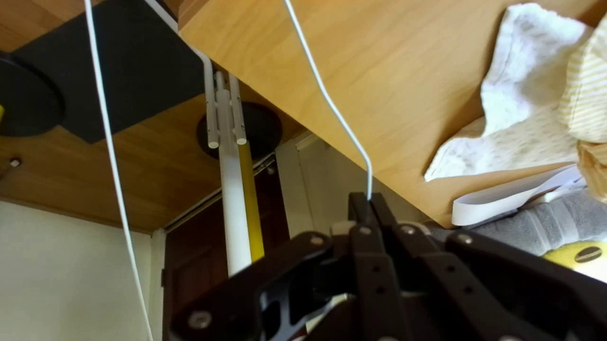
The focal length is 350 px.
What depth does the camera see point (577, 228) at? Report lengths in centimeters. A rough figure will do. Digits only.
63
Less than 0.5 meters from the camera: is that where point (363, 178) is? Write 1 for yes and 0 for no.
0
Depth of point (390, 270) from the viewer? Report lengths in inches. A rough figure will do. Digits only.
4
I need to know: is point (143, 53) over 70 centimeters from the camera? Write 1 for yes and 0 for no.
1
